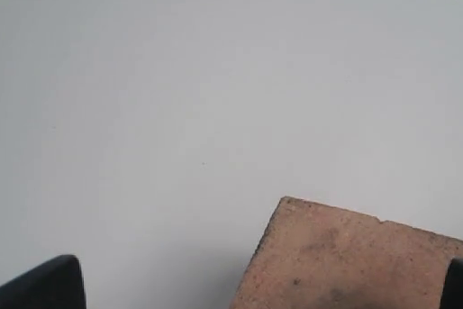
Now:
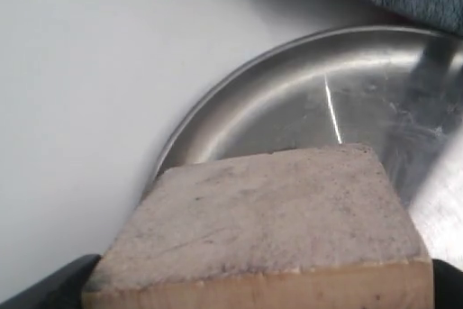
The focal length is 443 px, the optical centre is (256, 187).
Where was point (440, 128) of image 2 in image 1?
out of view
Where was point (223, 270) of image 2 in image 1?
moved
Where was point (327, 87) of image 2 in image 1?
out of view
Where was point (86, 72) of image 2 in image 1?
out of view
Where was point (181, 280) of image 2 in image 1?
moved
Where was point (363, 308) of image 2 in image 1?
out of view
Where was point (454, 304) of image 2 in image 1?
on the gripper
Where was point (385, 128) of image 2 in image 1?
out of view
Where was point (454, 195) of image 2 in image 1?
out of view
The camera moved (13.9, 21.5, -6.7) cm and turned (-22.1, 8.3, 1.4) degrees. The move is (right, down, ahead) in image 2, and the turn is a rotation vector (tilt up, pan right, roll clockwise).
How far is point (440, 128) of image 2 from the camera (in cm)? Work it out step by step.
Match in image 1: out of view, so can't triangulate
Depth by eye ≈ 25.1 cm
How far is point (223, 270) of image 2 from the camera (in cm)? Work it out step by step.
Match in image 1: it moved, so can't triangulate
Depth by eye ≈ 9.8 cm
